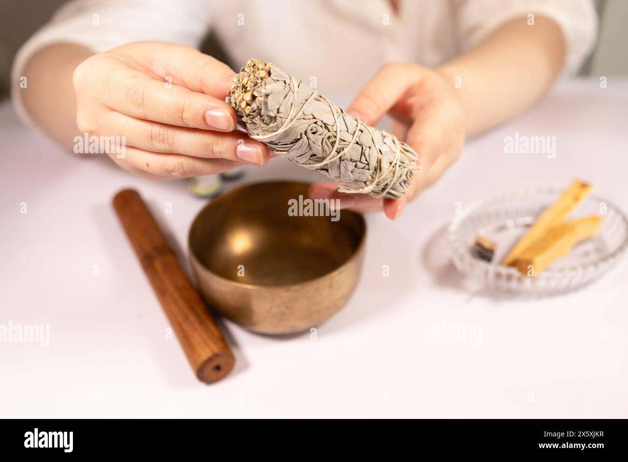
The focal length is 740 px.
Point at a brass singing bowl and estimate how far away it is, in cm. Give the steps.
Location: (275, 259)
Endpoints: (188, 240), (359, 275)
Size in the image = sqrt((359 - 188)**2 + (275 - 240)**2) = 175 px
Actual size ~ 11.0 cm
Distance = focal length * actual size / size in the image = 740 * 11.0 / 175 = 46.5 cm
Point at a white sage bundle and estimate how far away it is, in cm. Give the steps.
Location: (320, 134)
Endpoints: (234, 83), (408, 183)
Size in the image = sqrt((408 - 234)**2 + (183 - 83)**2) = 201 px
Actual size ~ 9.7 cm
Distance = focal length * actual size / size in the image = 740 * 9.7 / 201 = 35.7 cm
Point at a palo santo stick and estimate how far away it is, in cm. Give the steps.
Location: (551, 217)
Endpoints: (503, 263), (588, 183)
Size in the image = sqrt((588 - 503)**2 + (263 - 183)**2) = 117 px
Actual size ~ 7.4 cm
Distance = focal length * actual size / size in the image = 740 * 7.4 / 117 = 46.8 cm
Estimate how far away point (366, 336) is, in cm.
43.6
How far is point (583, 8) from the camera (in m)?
0.607
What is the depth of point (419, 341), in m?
0.431
